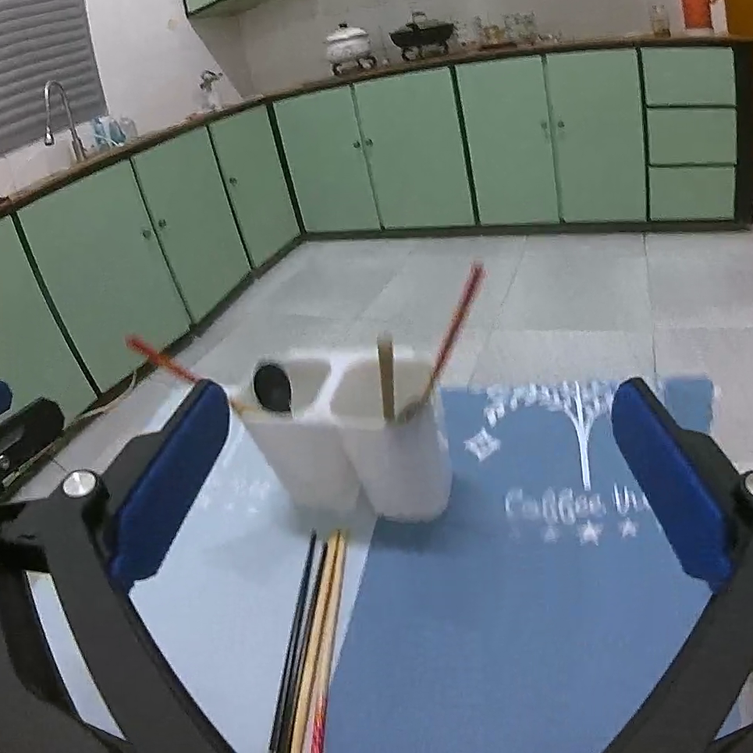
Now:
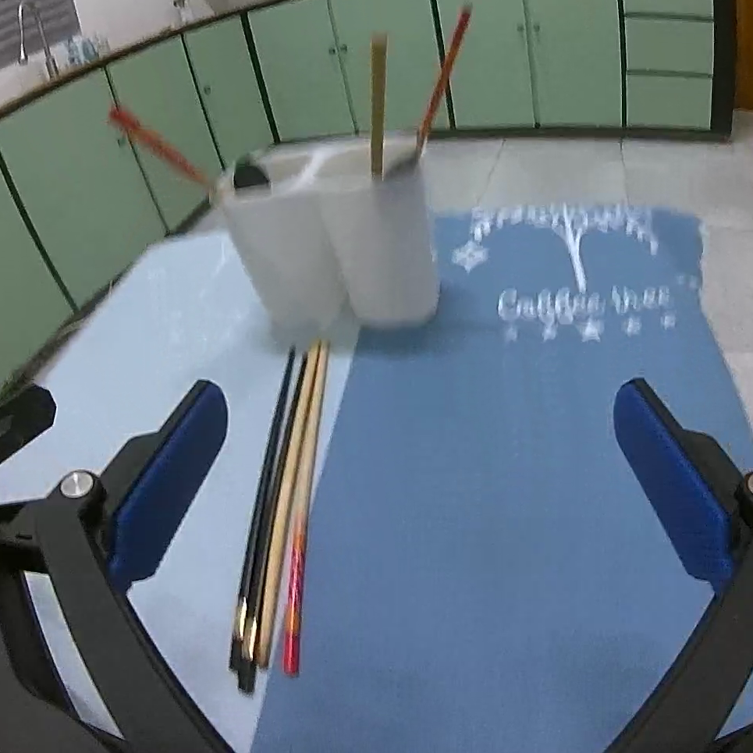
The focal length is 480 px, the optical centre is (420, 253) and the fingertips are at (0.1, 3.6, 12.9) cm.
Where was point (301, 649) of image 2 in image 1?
out of view
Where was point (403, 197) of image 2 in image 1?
[414, 432]
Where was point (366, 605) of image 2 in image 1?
out of view
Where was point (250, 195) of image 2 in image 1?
[272, 415]
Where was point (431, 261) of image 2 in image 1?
[443, 456]
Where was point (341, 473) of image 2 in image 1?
[355, 666]
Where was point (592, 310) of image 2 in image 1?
[593, 511]
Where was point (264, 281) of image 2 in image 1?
[286, 476]
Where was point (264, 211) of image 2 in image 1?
[285, 431]
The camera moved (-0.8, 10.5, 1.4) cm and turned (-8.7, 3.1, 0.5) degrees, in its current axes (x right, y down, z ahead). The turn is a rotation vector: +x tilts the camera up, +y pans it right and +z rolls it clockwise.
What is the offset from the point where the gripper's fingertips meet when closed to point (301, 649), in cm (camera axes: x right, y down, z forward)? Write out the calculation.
Match in image 1: out of view, so can't triangulate
Estimated depth ≈ 16.3 cm
Right of the camera ≈ -5.6 cm
Down from the camera ≈ 18.7 cm
Offset = (right, down, depth) - fingertips = (-5.6, 18.7, 16.3) - (0.1, 3.6, 12.9) = (-5.7, 15.1, 3.4) cm
If I closed now, would that point be between the fingertips? no
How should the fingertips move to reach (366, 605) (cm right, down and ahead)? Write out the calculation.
Match in image 1: out of view, so can't triangulate
Estimated depth ≈ 18.3 cm
Right of the camera ≈ -2.6 cm
Down from the camera ≈ 16.8 cm
Offset = (right, down, depth) - fingertips = (-2.6, 16.8, 18.3) - (0.1, 3.6, 12.9) = (-2.7, 13.2, 5.4) cm
If I closed now, would that point be between the fingertips? no
